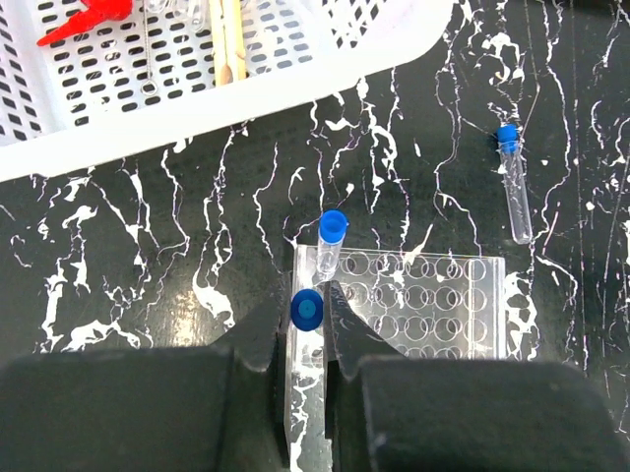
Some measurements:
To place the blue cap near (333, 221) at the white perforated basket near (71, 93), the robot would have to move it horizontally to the left in the image.
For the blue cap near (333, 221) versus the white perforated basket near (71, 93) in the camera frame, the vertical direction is down.
